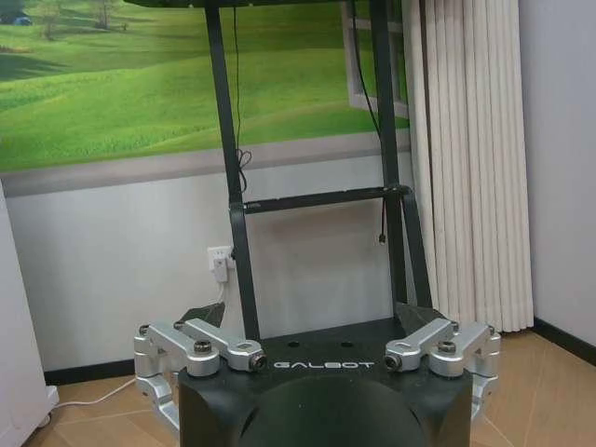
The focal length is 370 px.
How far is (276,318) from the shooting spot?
4.466 ft

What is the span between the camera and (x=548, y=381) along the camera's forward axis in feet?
3.441

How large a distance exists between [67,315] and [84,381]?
0.251 meters

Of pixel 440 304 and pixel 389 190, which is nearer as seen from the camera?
pixel 389 190

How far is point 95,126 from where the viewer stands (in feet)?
3.952

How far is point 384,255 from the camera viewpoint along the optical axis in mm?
1371

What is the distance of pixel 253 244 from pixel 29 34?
98.1 centimetres

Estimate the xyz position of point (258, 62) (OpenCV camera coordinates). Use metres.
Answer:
(-0.117, -0.554, 1.229)

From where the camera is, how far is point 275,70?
1238 millimetres

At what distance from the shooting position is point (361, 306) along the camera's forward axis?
139.0cm

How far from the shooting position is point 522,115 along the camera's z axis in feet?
4.022

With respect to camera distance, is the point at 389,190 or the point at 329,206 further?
the point at 329,206

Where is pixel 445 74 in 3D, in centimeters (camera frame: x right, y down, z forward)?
(48.8, -48.8, 115.6)

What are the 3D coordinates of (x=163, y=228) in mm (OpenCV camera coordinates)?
(-453, 8, 1274)

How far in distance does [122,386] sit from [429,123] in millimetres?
1365

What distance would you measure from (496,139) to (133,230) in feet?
4.161

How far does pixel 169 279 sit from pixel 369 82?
3.263ft

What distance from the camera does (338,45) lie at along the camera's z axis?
1.248 m

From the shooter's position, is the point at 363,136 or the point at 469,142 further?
the point at 363,136

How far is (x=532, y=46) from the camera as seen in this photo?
116.7 centimetres

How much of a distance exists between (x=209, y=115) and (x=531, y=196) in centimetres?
114.9
